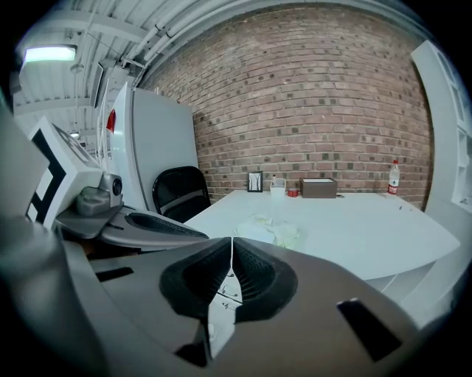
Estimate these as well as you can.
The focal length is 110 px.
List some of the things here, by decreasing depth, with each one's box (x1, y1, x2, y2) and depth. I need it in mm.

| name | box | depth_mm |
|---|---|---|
| black picture frame | [247, 171, 263, 192] | 783 |
| black folding chair | [153, 166, 210, 223] | 685 |
| white plastic container | [270, 178, 286, 199] | 685 |
| red can | [288, 188, 299, 197] | 607 |
| white cabinet | [107, 84, 198, 211] | 538 |
| brown tissue box | [300, 178, 338, 198] | 531 |
| crumpled clear plastic bag | [235, 214, 299, 249] | 280 |

